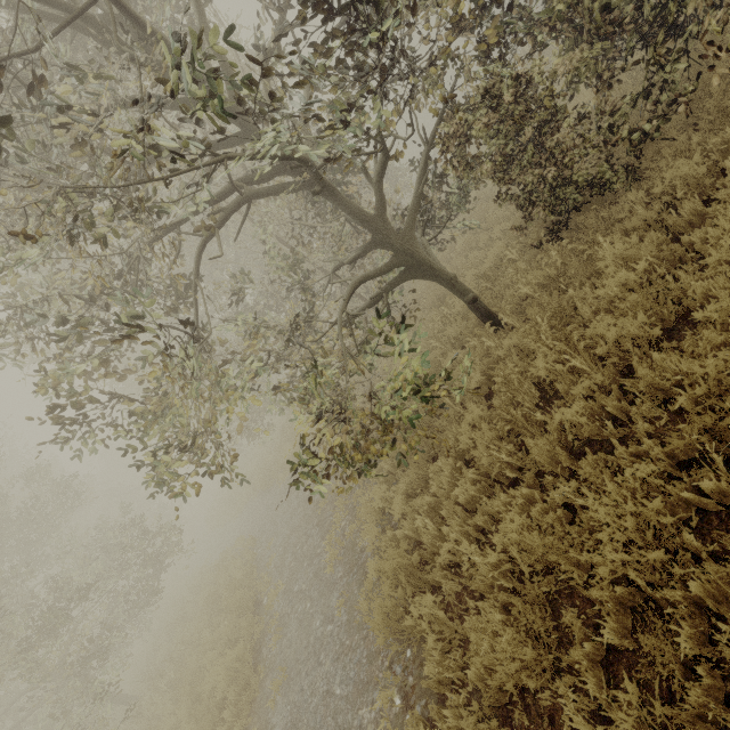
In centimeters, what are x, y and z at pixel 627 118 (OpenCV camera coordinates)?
(376, -353, 522)

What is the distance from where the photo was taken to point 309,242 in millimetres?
8258

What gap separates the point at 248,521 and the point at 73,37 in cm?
1624

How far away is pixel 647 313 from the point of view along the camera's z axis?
12.8 feet

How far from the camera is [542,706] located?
2.96 metres

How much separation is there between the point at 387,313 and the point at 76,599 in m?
12.8

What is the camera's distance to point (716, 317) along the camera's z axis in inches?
126

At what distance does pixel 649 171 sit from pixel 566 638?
5798 millimetres

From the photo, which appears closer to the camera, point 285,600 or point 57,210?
point 57,210

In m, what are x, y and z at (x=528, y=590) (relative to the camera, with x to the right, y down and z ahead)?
(1.56, 2.14, 3.47)

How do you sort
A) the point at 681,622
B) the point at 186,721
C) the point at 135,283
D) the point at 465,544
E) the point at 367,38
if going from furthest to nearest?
1. the point at 186,721
2. the point at 135,283
3. the point at 465,544
4. the point at 367,38
5. the point at 681,622

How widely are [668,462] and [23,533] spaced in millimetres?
19268

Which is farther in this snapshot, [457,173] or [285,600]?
[285,600]

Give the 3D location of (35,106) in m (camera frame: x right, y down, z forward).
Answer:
(-3.70, -2.90, 4.10)

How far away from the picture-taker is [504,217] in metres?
9.69

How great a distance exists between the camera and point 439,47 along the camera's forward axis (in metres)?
4.60

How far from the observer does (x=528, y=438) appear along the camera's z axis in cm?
432

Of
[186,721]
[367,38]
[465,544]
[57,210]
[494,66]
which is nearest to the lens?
[367,38]

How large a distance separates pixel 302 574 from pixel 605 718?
270 inches

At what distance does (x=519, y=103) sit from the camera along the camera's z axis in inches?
194

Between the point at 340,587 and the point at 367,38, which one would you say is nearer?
the point at 367,38

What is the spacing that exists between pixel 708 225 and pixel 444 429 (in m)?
4.25

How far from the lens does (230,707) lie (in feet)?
23.0
